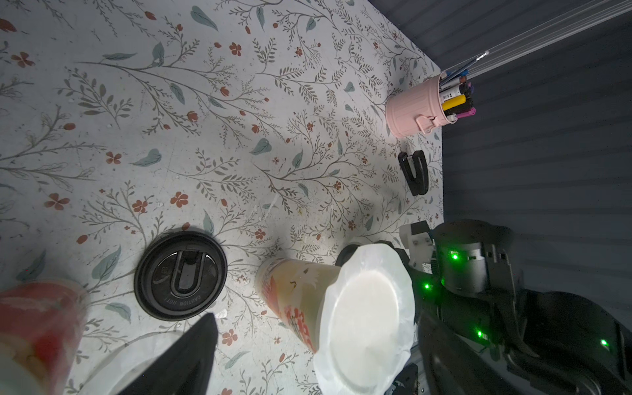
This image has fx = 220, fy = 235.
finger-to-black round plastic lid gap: 19.7 centimetres.
